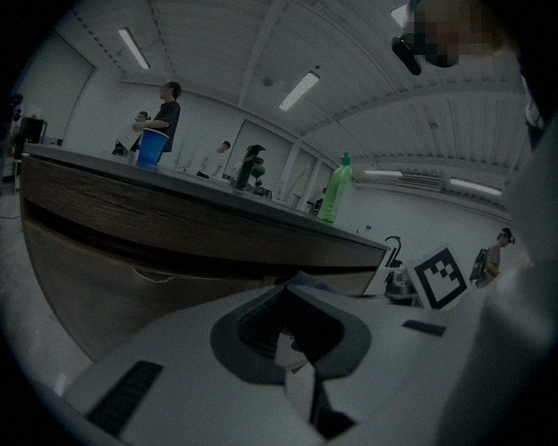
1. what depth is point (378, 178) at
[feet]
12.6
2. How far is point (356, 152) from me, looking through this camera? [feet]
10.9
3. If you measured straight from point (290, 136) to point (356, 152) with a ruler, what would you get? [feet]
6.6
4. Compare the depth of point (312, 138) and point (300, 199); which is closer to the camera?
point (312, 138)
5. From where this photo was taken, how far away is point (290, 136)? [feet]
11.6
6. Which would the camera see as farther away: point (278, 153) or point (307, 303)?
point (278, 153)
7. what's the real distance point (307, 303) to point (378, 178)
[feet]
17.5
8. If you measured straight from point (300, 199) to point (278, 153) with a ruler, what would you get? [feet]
5.3
